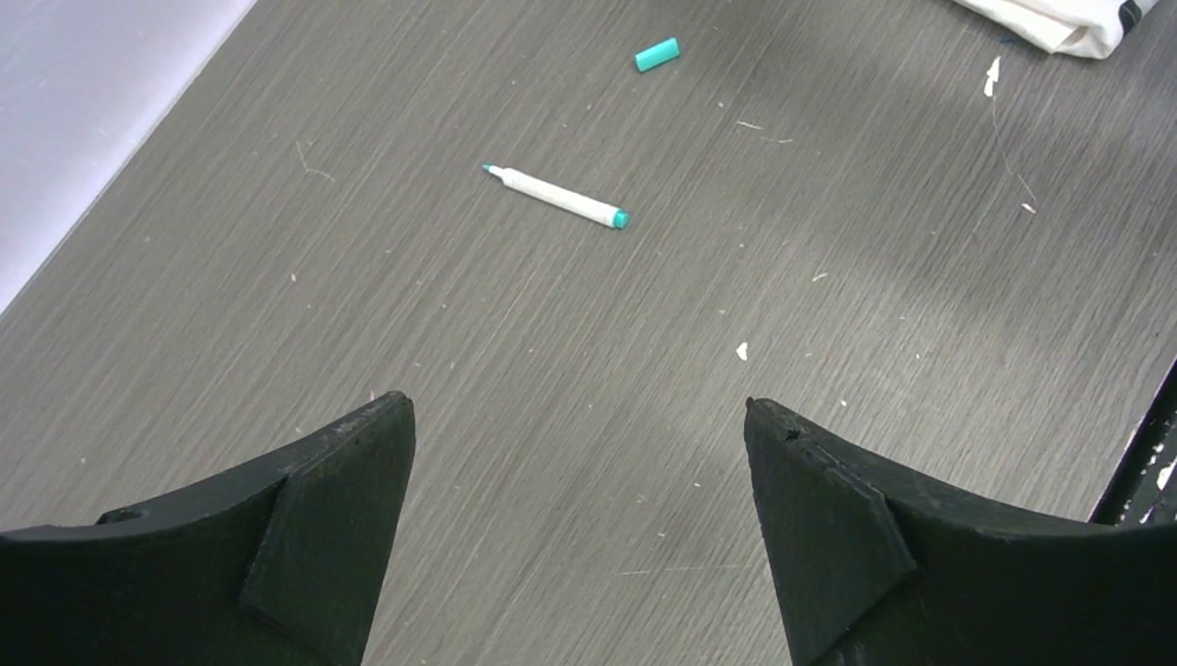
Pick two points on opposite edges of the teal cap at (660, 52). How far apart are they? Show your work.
True span: about 3.1 cm
Edge pixels: (635, 64), (677, 45)
Span in the image = sqrt((677 - 635)^2 + (64 - 45)^2) = 46 px
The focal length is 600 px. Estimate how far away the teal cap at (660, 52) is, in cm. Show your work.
Distance = focal length * true span / span in the image = 600 * 3.1 / 46 = 40.4 cm
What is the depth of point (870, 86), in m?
0.383
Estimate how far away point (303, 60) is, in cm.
48.7
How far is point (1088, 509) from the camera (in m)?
0.302
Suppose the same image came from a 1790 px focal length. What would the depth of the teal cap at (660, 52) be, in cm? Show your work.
Distance = focal length * true span / span in the image = 1790 * 3.1 / 46 = 120.6 cm
